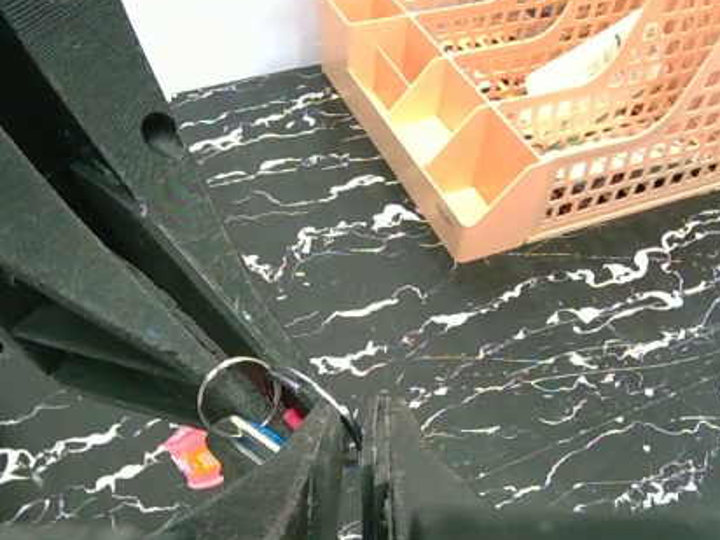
<question>How distant is point (67, 376) from the blue-headed key at (250, 427)?
a) 3 cm b) 6 cm c) 1 cm</question>
<answer>b) 6 cm</answer>
<question>Let me know the depth of the blue-headed key at (250, 427).
a) 6 cm b) 10 cm c) 4 cm d) 15 cm</question>
<answer>d) 15 cm</answer>
<question>Which one is deeper in the image, point (317, 357) or point (119, 301)?
a) point (317, 357) b) point (119, 301)</question>
<answer>a) point (317, 357)</answer>
<question>Find which of point (584, 25) and point (189, 252) lies farther from the camera.
a) point (584, 25) b) point (189, 252)</question>
<answer>a) point (584, 25)</answer>
<question>How far from the camera would you say point (67, 376) is?
a) 52 cm b) 18 cm c) 88 cm d) 30 cm</question>
<answer>b) 18 cm</answer>
<question>Estimate how far point (584, 25) lies from point (88, 119) in the physical scene.
a) 63 cm b) 121 cm</question>
<answer>a) 63 cm</answer>
<question>Could you figure out which of point (451, 156) and point (88, 119) is farther away?
a) point (451, 156) b) point (88, 119)</question>
<answer>a) point (451, 156)</answer>
<question>What's the spatial distance between point (451, 156) and point (317, 357)?
a) 43 cm b) 169 cm c) 22 cm d) 85 cm</question>
<answer>c) 22 cm</answer>
